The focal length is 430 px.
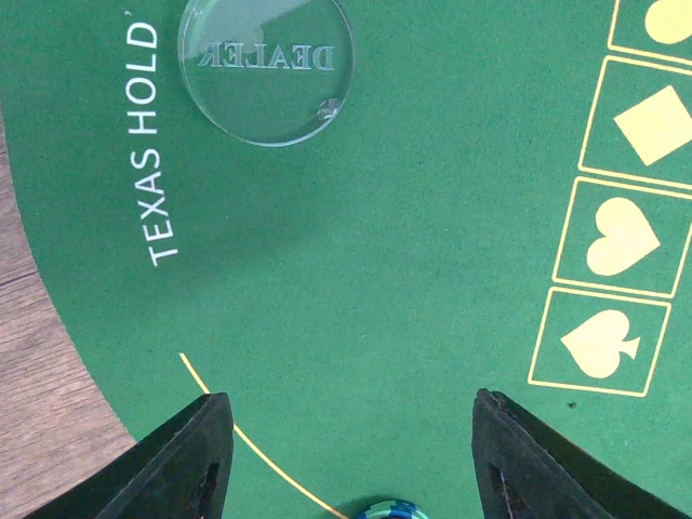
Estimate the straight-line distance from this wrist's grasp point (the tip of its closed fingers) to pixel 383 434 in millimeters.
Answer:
95

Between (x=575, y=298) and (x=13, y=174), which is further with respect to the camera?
(x=575, y=298)

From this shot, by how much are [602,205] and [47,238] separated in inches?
8.54

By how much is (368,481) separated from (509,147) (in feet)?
0.499

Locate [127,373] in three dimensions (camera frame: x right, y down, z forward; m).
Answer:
(-0.090, 0.044, 0.169)

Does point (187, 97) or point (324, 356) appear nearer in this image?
point (187, 97)

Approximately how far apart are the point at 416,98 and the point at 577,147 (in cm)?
6.7

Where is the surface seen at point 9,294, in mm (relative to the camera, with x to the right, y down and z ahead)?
(-132, 12, 162)

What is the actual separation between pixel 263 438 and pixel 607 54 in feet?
0.672

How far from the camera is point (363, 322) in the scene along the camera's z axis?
0.172 m

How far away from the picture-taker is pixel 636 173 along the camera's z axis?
168 millimetres

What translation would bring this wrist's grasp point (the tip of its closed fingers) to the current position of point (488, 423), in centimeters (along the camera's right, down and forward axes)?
(2.7, -0.2, -1.0)

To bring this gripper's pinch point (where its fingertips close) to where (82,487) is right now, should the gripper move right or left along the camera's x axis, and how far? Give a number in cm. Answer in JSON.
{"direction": "left", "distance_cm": 3.8}

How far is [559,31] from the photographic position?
157mm

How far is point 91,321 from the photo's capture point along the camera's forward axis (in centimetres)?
16.4

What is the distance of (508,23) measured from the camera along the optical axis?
155 millimetres

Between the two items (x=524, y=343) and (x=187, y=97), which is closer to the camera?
(x=187, y=97)

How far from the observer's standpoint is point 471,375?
179 millimetres

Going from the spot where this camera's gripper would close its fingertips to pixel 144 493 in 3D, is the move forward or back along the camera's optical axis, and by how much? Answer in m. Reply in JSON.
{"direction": "back", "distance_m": 0.037}

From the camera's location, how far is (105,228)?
0.158 m

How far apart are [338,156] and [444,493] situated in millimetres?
153

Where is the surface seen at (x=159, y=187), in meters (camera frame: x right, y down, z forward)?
(-0.071, -0.028, 0.157)

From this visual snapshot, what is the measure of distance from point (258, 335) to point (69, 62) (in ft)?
0.393

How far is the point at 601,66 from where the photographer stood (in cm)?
16.0

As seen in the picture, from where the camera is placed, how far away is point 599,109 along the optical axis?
0.163 metres
